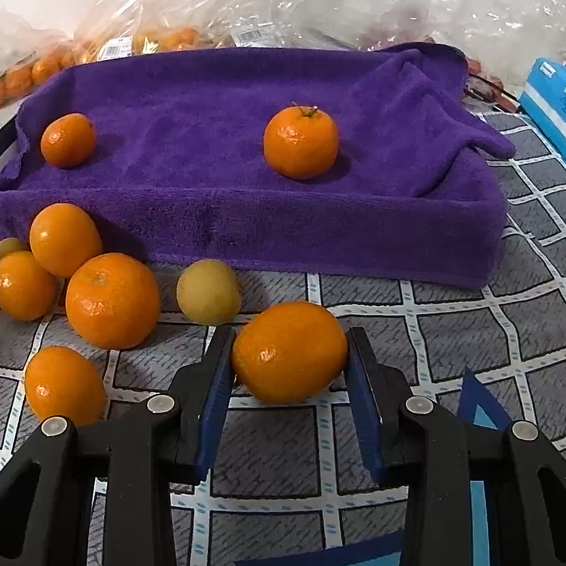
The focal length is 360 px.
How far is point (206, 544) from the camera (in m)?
0.082
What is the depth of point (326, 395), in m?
0.122
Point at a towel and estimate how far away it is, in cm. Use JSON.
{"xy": [158, 141], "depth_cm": 23.0}
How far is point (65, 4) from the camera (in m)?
0.348
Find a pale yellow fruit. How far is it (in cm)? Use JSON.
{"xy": [207, 289], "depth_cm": 13.3}
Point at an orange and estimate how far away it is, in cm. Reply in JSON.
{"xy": [291, 349], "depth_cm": 9.8}
